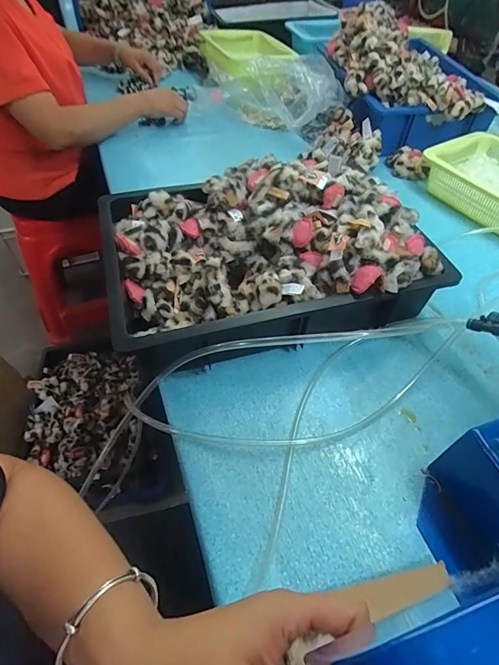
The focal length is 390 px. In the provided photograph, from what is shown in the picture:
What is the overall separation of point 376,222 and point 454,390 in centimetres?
24.2

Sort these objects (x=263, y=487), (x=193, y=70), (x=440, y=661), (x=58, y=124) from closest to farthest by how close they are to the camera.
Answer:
(x=440, y=661)
(x=263, y=487)
(x=58, y=124)
(x=193, y=70)

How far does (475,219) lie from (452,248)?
0.395 feet

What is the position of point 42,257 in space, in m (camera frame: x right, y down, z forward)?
(-0.651, -0.237, 1.233)

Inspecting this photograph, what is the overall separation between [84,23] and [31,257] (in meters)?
0.890

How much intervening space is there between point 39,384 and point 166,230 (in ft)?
2.562

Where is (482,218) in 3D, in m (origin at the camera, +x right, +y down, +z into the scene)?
(0.448, -0.218, 0.736)

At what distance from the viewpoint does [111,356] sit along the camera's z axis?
1.213 meters

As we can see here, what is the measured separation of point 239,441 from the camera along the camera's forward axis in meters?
0.453

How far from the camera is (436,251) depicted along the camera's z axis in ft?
1.654

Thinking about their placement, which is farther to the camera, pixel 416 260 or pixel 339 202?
pixel 339 202

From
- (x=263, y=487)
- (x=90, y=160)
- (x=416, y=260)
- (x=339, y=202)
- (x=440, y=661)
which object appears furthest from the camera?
(x=90, y=160)

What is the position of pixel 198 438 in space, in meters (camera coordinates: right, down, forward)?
(-0.059, 0.123, 0.452)

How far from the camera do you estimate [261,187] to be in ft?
1.828

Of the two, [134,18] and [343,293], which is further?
[134,18]

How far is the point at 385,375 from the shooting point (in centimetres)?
52.1

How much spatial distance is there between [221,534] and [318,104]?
0.867m

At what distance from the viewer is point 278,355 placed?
53.0 cm

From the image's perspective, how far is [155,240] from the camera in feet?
1.740

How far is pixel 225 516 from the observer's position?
401 millimetres

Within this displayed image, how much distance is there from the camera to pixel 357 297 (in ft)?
1.574

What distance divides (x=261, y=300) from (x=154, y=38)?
124.6 cm
